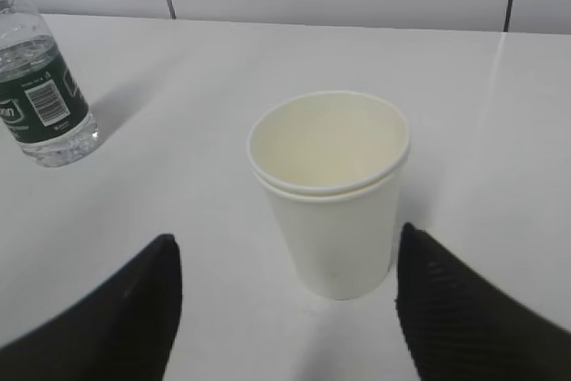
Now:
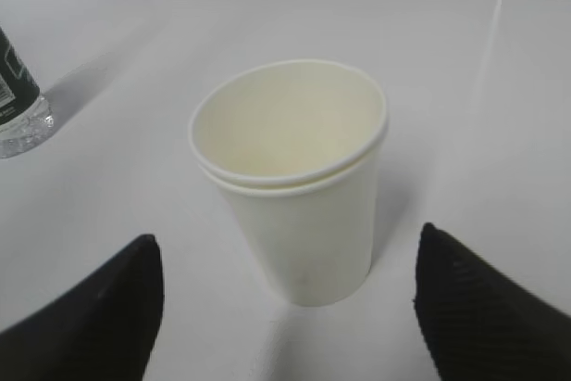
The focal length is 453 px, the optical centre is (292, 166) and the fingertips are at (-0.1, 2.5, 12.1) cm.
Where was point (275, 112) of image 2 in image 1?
[313, 133]
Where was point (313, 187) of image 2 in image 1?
[346, 197]
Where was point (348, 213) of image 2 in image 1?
[375, 218]
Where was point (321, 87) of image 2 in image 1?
[354, 114]
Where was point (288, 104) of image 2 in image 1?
[324, 127]
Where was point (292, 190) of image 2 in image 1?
[330, 198]
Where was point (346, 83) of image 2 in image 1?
[376, 112]
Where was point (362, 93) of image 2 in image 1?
[389, 120]
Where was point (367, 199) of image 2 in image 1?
[391, 207]
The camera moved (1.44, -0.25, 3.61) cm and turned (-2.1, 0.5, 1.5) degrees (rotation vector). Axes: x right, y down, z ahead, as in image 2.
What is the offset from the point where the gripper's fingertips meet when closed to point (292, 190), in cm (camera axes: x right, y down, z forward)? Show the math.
Match in image 1: (330, 198)
Lens distortion: small
With the camera's turn undone = (330, 198) rotated by (2.1, -0.5, -1.5) degrees = (327, 180)
Shift in x = 327 - 292 = 35 px
Pixels from centre = 327 - 292 = 35 px
Depth = (focal length * move right - pixels from centre * move ahead) / shift = (453 * 1.44 - 35 * 3.61) / 35 = (652.32 - 126.35) / 35 = 525.97 / 35 = 15.0 cm
Right of the camera = (x - centre x) * depth / focal length = (292 - 292) * 15.0 / 453 = 0.0 cm
Down from the camera = (y - centre y) * depth / focal length = (190 - 166) * 15.0 / 453 = 0.8 cm
Offset = (right, down, depth) - fingertips = (0.0, 0.8, 15.0) - (-0.1, 2.5, 12.1) = (0.1, -1.7, 2.9) cm
If I closed now, would that point be between the fingertips? no
